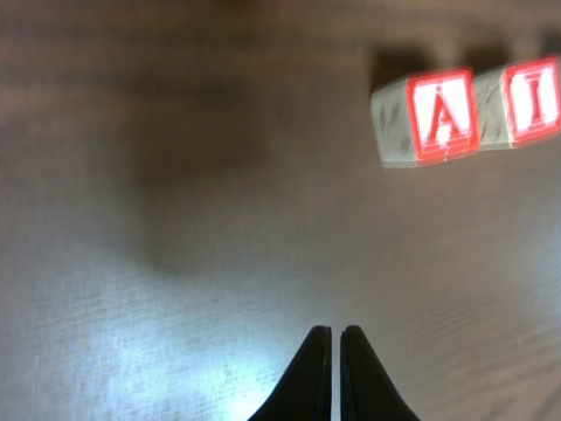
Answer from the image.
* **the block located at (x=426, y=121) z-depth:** 14 cm.
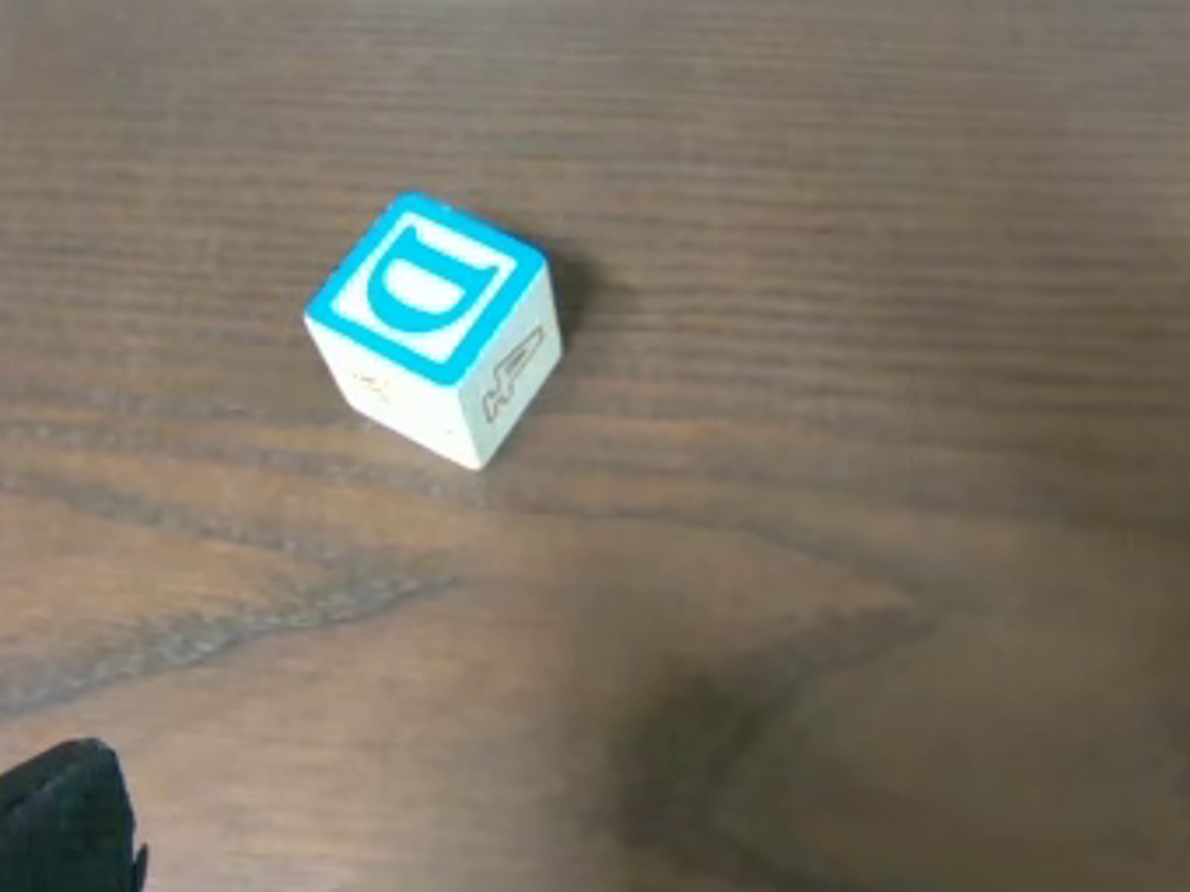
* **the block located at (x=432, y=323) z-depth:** 18 cm.
